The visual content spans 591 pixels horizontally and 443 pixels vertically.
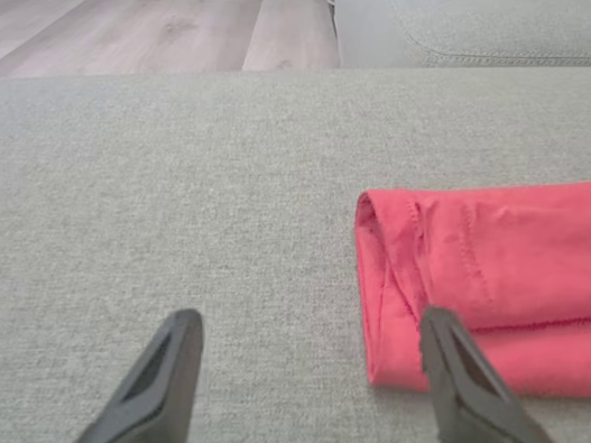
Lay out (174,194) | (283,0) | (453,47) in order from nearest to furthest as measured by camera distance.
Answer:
(174,194) → (453,47) → (283,0)

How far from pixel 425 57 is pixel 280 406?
0.53 metres

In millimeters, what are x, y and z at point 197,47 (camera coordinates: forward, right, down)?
(1736, -293, -522)

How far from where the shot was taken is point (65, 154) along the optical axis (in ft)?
0.95

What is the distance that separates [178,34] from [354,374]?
1.86 meters

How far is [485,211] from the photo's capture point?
0.601 ft

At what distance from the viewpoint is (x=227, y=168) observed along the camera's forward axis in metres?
0.26

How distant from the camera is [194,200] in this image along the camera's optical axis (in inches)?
9.51

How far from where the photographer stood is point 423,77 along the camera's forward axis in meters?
0.37

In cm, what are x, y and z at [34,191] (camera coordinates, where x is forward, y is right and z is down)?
(25.6, -11.9, -1.3)

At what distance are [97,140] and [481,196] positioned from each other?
200mm

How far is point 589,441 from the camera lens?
142mm

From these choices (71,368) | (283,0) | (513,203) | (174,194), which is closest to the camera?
(71,368)

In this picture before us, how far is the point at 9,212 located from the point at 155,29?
5.959 ft

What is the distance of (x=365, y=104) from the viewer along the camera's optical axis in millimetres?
327

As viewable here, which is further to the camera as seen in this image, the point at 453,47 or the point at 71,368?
the point at 453,47

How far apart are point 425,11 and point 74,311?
2.005 feet

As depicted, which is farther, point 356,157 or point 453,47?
point 453,47

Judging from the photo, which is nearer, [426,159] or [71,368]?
[71,368]

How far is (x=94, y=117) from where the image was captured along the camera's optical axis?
334 mm

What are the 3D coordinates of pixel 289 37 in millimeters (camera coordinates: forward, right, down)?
(1836, -16, -584)

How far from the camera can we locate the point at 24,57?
5.521ft

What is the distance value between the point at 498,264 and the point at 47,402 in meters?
0.14
